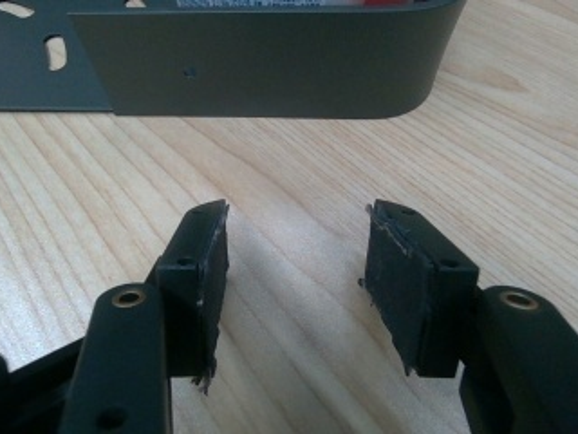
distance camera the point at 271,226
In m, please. 0.120 meters
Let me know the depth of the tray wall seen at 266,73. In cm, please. 12.7 centimeters
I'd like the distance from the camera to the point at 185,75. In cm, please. 12.7 centimeters
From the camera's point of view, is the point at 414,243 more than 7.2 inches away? no
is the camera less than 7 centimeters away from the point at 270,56 no
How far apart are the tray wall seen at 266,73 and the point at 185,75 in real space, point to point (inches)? 1.1 inches
